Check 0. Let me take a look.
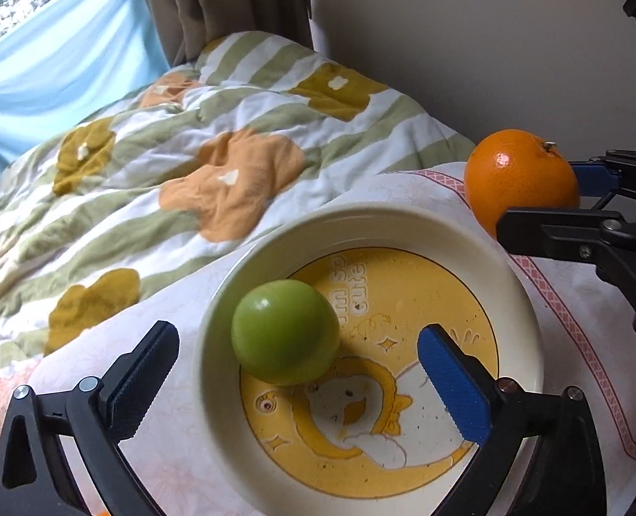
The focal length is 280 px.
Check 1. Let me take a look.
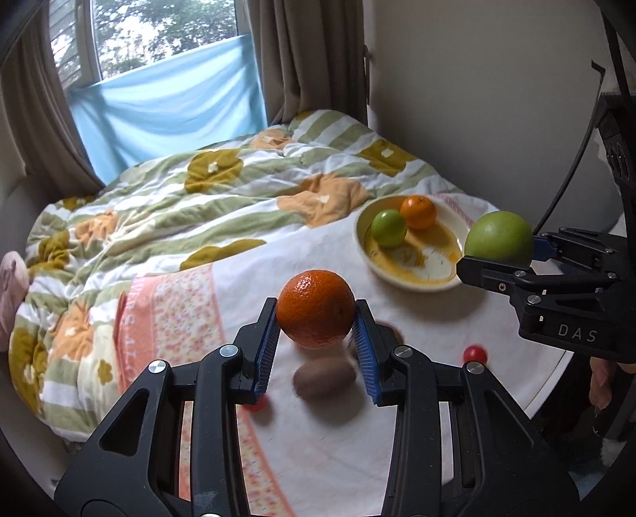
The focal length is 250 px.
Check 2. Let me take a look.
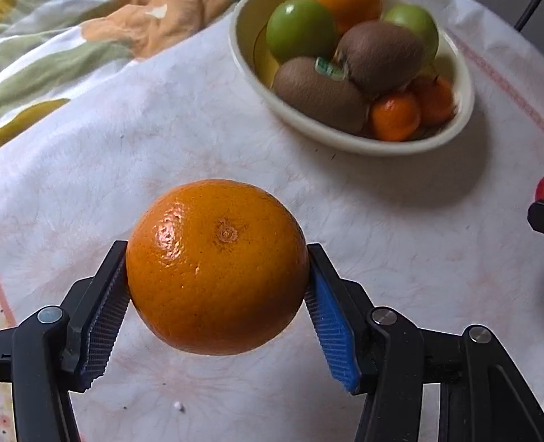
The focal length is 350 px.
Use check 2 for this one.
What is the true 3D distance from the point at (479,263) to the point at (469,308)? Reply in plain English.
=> Best guess: 33 millimeters.
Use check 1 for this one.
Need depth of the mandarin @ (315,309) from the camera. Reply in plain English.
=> Looks like 96 millimeters.
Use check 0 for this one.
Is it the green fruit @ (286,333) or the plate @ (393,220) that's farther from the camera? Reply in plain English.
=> I'd go with the plate.
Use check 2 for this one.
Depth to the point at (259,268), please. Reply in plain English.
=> That's 90 millimeters.
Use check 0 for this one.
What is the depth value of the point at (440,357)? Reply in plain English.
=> 92 millimeters, roughly.
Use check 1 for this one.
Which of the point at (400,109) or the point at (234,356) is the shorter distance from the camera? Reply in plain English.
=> The point at (234,356) is nearer.
